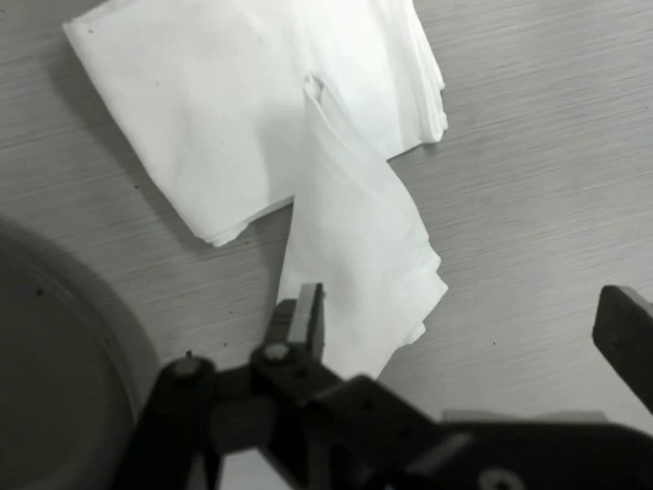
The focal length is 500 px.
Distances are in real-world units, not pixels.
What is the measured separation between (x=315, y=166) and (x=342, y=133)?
0.027 m

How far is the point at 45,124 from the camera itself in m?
0.325

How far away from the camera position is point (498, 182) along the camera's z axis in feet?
1.166

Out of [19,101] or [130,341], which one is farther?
[130,341]

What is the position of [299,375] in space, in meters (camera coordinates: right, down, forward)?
(-0.006, 0.028, 0.107)

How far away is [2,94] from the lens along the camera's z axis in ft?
1.045

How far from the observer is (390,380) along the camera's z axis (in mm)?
412

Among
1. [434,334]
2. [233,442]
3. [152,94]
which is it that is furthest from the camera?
[434,334]

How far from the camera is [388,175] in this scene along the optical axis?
309mm

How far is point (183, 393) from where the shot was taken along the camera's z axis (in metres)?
0.100

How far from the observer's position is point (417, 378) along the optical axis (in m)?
0.414

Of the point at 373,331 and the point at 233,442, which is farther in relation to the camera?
the point at 373,331

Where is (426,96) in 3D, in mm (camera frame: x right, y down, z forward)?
(65, -95, 317)

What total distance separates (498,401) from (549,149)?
0.223 meters

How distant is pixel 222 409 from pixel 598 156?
346mm

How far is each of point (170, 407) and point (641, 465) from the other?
0.084m

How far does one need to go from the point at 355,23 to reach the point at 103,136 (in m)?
0.173

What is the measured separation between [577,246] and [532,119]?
0.111m

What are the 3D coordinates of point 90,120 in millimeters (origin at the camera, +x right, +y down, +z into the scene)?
(-147, -78, 326)

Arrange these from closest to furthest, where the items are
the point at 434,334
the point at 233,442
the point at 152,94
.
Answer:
the point at 233,442 < the point at 152,94 < the point at 434,334

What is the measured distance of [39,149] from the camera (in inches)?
13.01

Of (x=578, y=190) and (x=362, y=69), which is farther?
(x=578, y=190)

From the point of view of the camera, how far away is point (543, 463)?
0.083m
